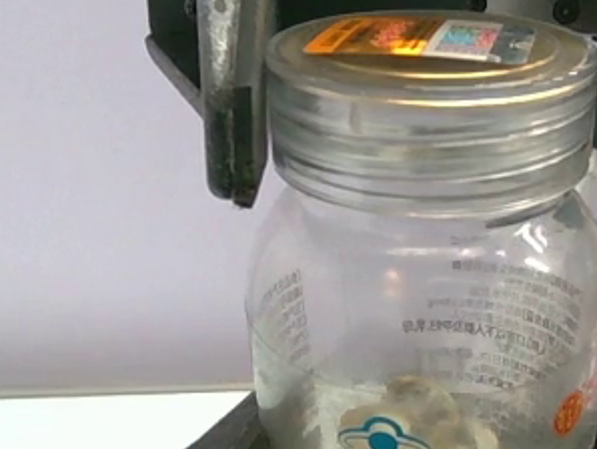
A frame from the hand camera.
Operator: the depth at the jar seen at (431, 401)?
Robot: Depth: 0.095m.
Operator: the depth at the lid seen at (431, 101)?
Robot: Depth: 0.083m.
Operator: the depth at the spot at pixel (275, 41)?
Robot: Depth: 0.105m.
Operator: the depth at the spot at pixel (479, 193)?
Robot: Depth: 0.087m.
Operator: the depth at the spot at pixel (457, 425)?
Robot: Depth: 0.096m.
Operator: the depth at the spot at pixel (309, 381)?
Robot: Depth: 0.101m.
